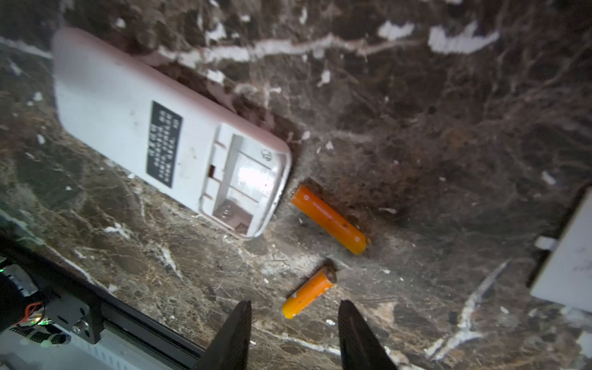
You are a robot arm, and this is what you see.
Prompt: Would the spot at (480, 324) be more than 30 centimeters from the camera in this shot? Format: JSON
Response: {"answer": false}

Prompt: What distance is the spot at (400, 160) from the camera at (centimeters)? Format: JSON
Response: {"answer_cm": 9.2}

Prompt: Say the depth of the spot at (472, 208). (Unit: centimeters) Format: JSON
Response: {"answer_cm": 9.1}

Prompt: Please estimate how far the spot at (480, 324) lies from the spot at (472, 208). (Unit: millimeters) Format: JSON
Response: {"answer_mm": 63}

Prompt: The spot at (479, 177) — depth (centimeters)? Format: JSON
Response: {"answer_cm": 8.6}

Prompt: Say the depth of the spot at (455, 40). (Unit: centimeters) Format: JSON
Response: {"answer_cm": 7.4}

